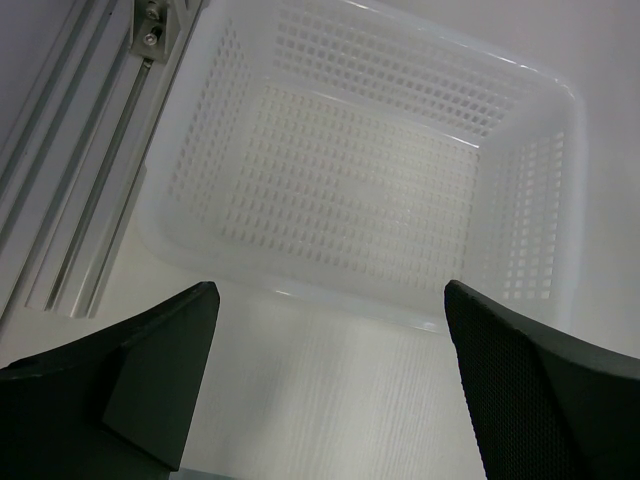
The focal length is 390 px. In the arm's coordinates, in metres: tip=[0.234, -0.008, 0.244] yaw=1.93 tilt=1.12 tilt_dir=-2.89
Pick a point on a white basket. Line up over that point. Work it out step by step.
White basket: pixel (201, 140)
Going straight down, the gripper lands at: (279, 318)
Offset right in the picture: about -0.074 m
Offset up in the picture: about 0.141 m
Picture right, in the arm's axes = (cos(yaw), sin(yaw)) = (cos(1.93), sin(1.93)) = (-0.352, 0.936)
Picture up, in the arm's axes = (-sin(yaw), cos(yaw)) = (-0.936, -0.352)
Move = offset right * picture right + offset up * picture up = -0.074 * (-0.352, 0.936) + 0.141 * (-0.936, -0.352) = (-0.106, -0.119) m
Target = tip + move = (0.234, -0.008) + (-0.106, -0.119) = (0.128, -0.127) m
Length of the move = sqrt((-0.106)^2 + (-0.119)^2) = 0.159 m
Lined up before the move (within 0.02 m)? 0.159 >= 0.02, so no
